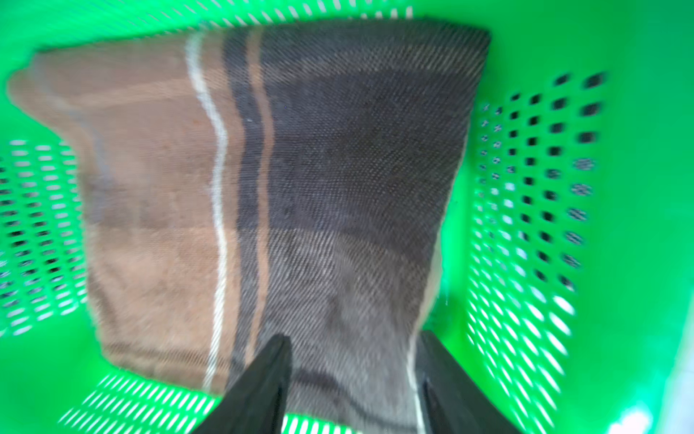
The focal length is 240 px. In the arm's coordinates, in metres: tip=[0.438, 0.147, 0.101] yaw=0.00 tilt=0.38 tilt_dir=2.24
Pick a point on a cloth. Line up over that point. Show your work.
Cloth: at (268, 148)
Spot straight below the gripper: (364, 301)
Gap right in the image ≈ -0.059 m
Gap up in the image ≈ 0.078 m
Image right, in the arm's axes = (cos(yaw), sin(yaw)) = (cos(0.00), sin(0.00)) = (1.000, 0.000)
Image up, in the arm's axes = (-sin(yaw), cos(yaw)) = (0.000, 1.000)
Move = gap right × image right + gap up × image up = -0.059 × (1.000, 0.000) + 0.078 × (0.000, 1.000) = (-0.059, 0.078) m
Goal = tip + move = (0.438, 0.147) + (-0.059, 0.078) = (0.379, 0.225) m
Distance to move = √((-0.059)² + 0.078²) = 0.098 m
Lined up already (within 0.02 m)? 0.098 ≥ 0.02, so no
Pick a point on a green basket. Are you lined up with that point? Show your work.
Green basket: at (557, 318)
Spot straight below the gripper: (364, 301)
Gap right in the image ≈ 0.081 m
Gap up in the image ≈ 0.012 m (as if seen from straight overhead; perspective puts the point's pixel below the landing spot)
Image right, in the arm's axes = (cos(yaw), sin(yaw)) = (cos(0.00), sin(0.00)) = (1.000, 0.000)
Image up, in the arm's axes = (-sin(yaw), cos(yaw)) = (0.000, 1.000)
Move = gap right × image right + gap up × image up = 0.081 × (1.000, 0.000) + 0.012 × (0.000, 1.000) = (0.081, 0.012) m
Goal = tip + move = (0.438, 0.147) + (0.081, 0.012) = (0.519, 0.159) m
Distance to move = √(0.081² + 0.012²) = 0.082 m
Lined up (within 0.02 m)? 0.082 ≥ 0.02, so no
